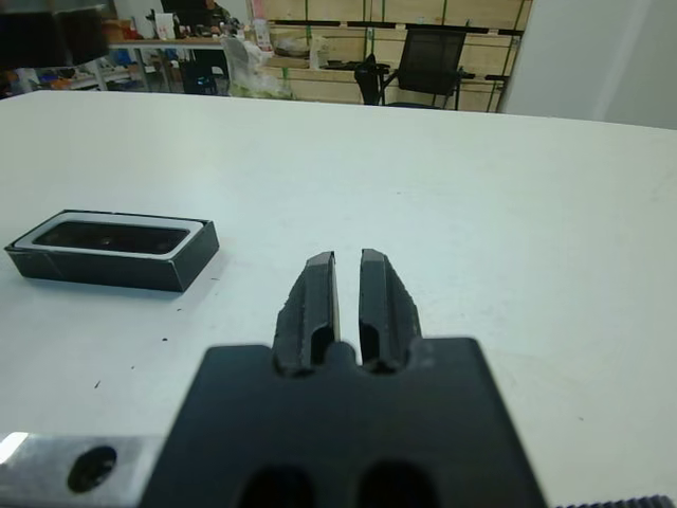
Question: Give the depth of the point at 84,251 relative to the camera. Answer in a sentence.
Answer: The point at 84,251 appears at a camera distance of 0.173 m.

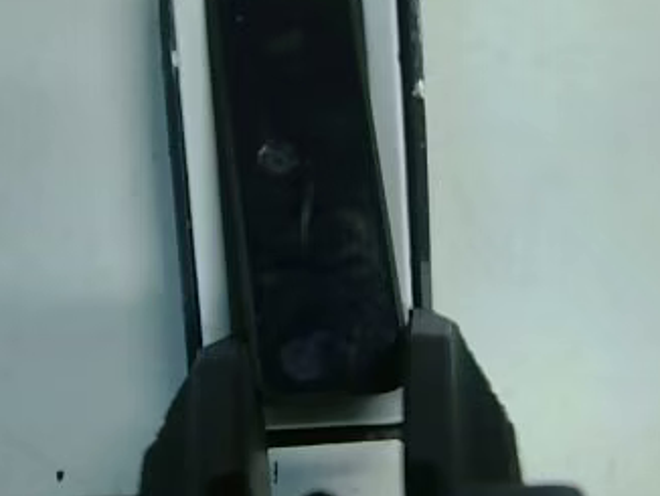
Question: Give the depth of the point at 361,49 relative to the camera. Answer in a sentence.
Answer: The point at 361,49 appears at a camera distance of 0.122 m.

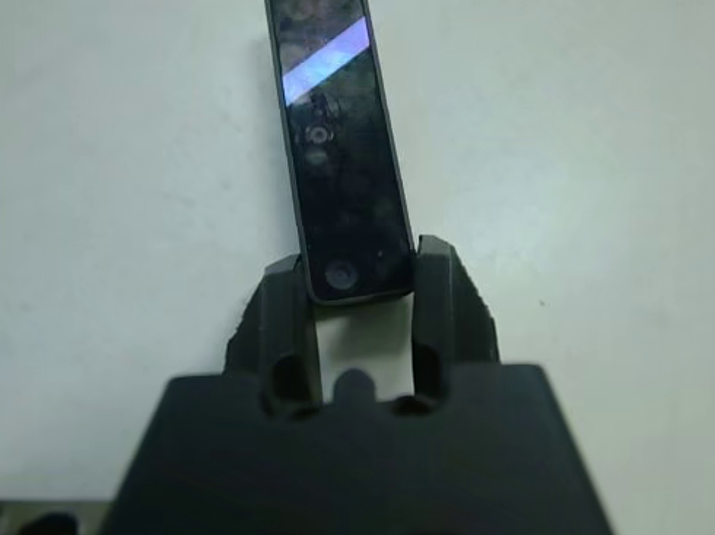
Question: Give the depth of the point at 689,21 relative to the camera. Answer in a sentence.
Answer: The point at 689,21 appears at a camera distance of 0.143 m.

